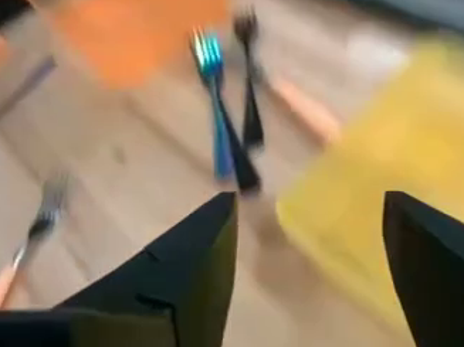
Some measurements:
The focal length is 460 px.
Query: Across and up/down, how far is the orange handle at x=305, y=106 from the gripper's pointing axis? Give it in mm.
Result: right by 9 millimeters and down by 43 millimeters
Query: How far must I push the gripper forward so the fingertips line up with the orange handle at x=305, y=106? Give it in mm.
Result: approx. 236 millimeters
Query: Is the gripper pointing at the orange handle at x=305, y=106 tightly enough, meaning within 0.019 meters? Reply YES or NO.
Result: NO
